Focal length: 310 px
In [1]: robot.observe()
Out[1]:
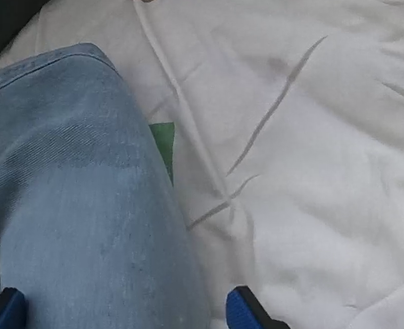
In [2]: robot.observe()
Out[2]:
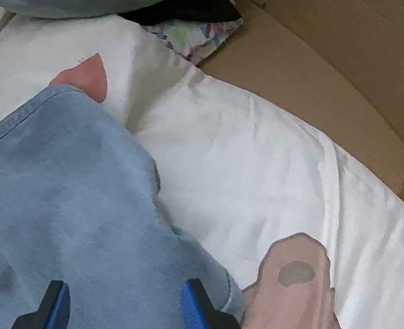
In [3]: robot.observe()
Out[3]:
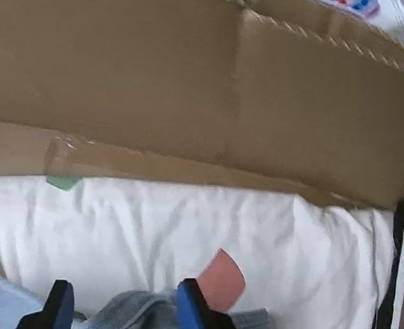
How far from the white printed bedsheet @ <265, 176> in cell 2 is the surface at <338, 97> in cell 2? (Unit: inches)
Roughly 6 inches.
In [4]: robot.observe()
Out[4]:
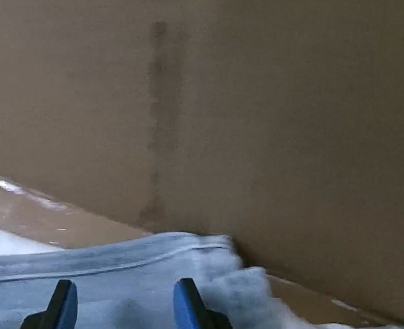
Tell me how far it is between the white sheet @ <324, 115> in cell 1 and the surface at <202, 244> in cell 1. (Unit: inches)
About 4 inches apart.
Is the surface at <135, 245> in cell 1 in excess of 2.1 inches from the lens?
Yes.
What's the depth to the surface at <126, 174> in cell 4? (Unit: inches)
Looks like 6 inches.
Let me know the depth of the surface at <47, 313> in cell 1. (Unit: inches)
About 4 inches from the camera.
